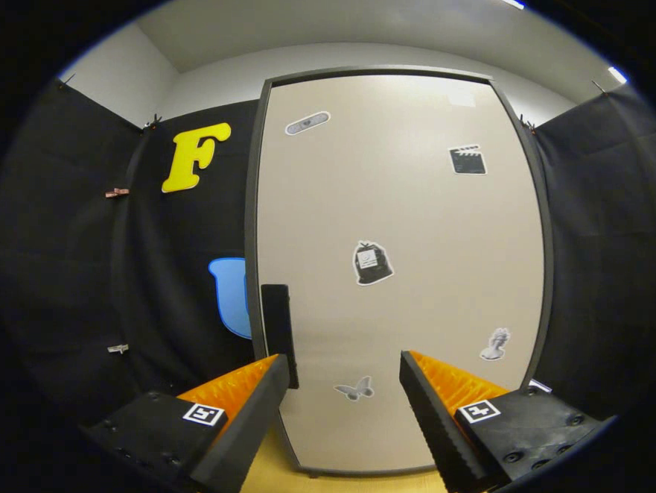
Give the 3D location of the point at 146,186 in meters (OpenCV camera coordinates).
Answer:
(-0.752, -0.287, 0.770)

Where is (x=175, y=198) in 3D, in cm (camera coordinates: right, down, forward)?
(-58.2, -20.9, 78.2)

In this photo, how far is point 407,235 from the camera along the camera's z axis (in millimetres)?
264

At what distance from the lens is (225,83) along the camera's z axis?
944 mm

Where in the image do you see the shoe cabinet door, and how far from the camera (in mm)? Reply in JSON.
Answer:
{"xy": [398, 273], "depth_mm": 264}

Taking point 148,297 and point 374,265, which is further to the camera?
point 148,297

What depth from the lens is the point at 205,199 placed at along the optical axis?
77.9 centimetres

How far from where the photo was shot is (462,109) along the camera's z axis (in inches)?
9.98

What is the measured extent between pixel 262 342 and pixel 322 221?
0.19m

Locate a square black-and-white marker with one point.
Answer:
(204, 414)

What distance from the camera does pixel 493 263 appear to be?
24.0cm

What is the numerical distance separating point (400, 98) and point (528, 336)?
415 millimetres

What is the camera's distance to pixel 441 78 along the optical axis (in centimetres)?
26.1

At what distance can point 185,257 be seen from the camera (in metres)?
0.77

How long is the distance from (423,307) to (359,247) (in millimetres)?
109

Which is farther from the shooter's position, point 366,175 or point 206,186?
point 206,186

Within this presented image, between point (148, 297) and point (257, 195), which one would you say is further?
point (148, 297)

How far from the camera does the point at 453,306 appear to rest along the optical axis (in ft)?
0.81

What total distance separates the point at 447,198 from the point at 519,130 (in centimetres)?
18.7
